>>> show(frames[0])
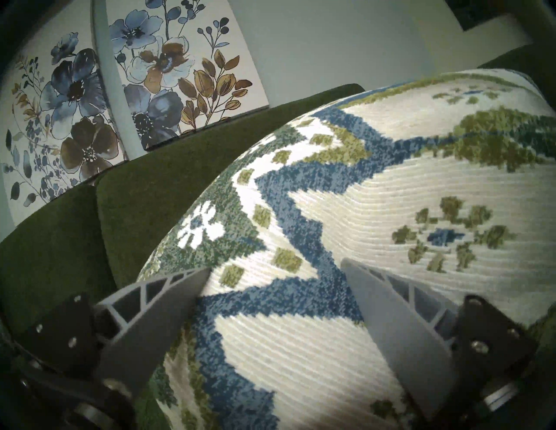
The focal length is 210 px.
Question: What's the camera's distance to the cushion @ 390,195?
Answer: roughly 3.9 in

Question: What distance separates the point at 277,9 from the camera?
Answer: roughly 36.5 in

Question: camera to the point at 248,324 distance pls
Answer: roughly 3.6 in

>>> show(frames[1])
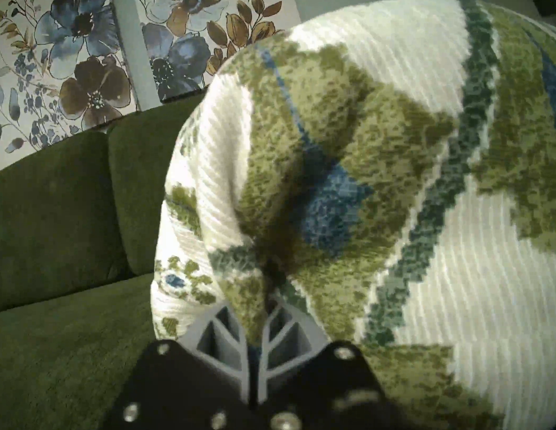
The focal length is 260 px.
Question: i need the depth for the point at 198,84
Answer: roughly 37.2 in

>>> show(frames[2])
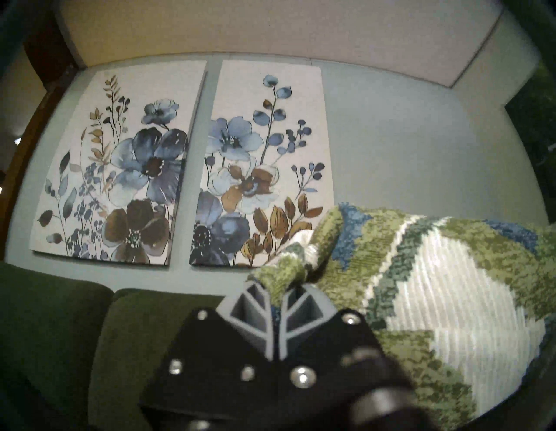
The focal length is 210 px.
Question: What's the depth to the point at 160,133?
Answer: roughly 39.0 in

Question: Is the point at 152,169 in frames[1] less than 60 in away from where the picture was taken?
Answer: yep

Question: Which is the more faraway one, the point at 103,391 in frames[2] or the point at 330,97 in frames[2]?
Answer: the point at 330,97 in frames[2]

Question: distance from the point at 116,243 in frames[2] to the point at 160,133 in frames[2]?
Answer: roughly 22.0 in

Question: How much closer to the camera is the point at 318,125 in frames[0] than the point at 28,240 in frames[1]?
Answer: 15.9 in

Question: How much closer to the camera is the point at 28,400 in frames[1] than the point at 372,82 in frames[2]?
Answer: 45.3 in

